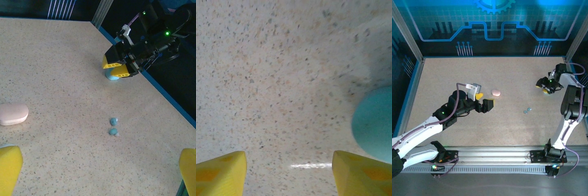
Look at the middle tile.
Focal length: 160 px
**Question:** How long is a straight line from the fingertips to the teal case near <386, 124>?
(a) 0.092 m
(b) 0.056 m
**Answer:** b

